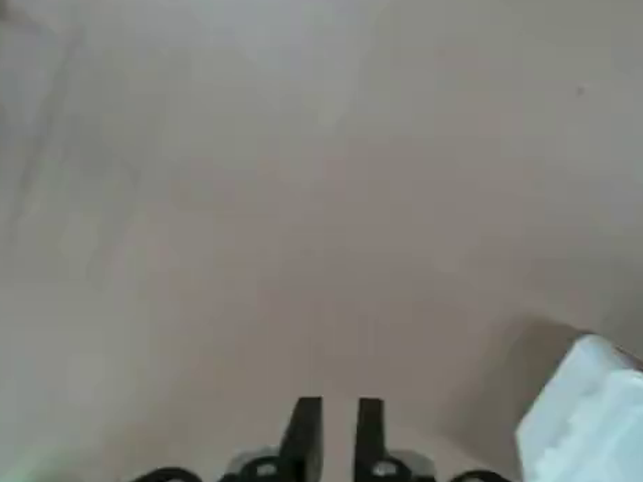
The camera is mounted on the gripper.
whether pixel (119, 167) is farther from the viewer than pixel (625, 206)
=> yes
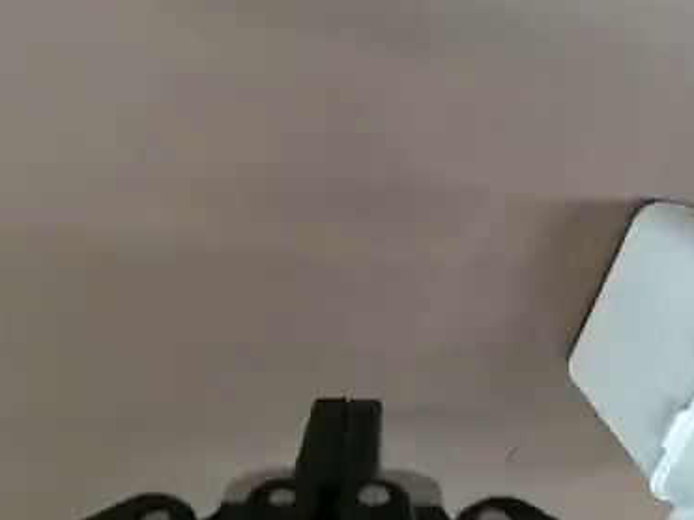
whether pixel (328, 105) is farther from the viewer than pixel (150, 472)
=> no
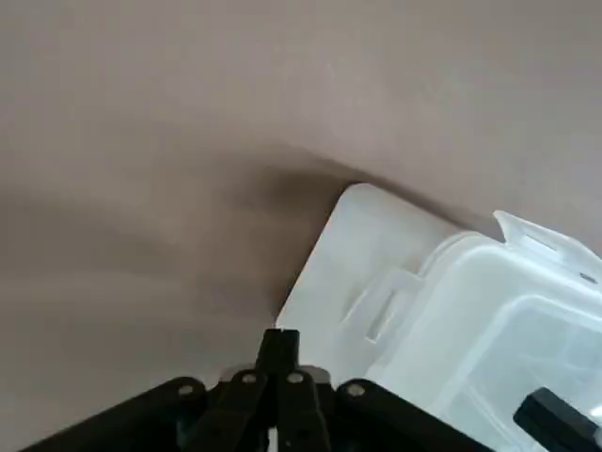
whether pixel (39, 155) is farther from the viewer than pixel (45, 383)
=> no
